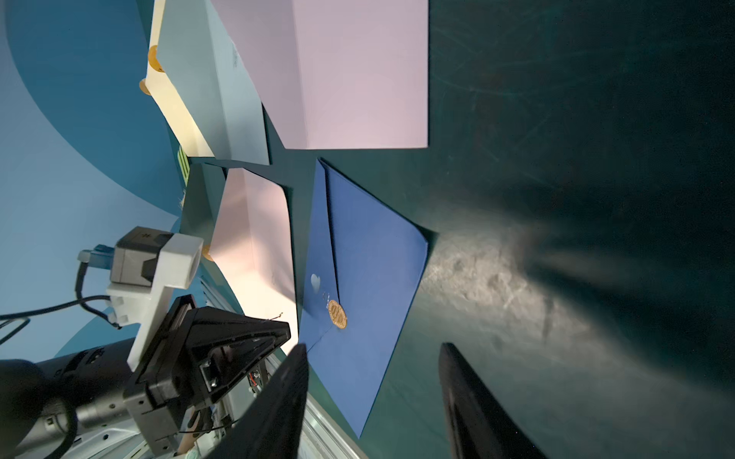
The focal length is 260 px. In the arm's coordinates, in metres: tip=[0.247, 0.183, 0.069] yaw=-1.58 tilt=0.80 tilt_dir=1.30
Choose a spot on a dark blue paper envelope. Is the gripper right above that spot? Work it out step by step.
Dark blue paper envelope: pixel (366, 259)
Going straight down, the gripper lands at: (452, 292)
Error right in the picture: about -0.066 m
Error up in the picture: about -0.004 m
Picture right, in the arm's axes = (cos(yaw), sin(yaw)) = (cos(-1.58), sin(-1.58)) = (-0.009, -1.000)
Picture up, in the arm's axes = (-sin(yaw), cos(yaw)) = (1.000, -0.009)
Move = error right * picture right + error up * picture up = -0.066 * (-0.009, -1.000) + (-0.004) * (1.000, -0.009) = (-0.003, 0.066) m
Target = tip + move = (0.247, 0.183) + (-0.003, 0.066) = (0.244, 0.249) m
Length of the move = sqrt((-0.003)^2 + 0.066^2) = 0.066 m
Lined up (within 0.02 m)? 0.066 >= 0.02, so no
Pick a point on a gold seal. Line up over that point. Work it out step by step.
Gold seal: pixel (338, 316)
Going straight down, the gripper lands at: (452, 292)
Error right in the picture: about -0.102 m
Error up in the picture: about -0.068 m
Picture right, in the arm's axes = (cos(yaw), sin(yaw)) = (cos(-1.58), sin(-1.58)) = (-0.009, -1.000)
Picture up, in the arm's axes = (-sin(yaw), cos(yaw)) = (1.000, -0.009)
Move = error right * picture right + error up * picture up = -0.102 * (-0.009, -1.000) + (-0.068) * (1.000, -0.009) = (-0.067, 0.103) m
Target = tip + move = (0.247, 0.183) + (-0.067, 0.103) = (0.180, 0.286) m
Length of the move = sqrt((-0.067)^2 + 0.103^2) = 0.123 m
Lined up before moving (within 0.02 m)? 0.123 >= 0.02, so no
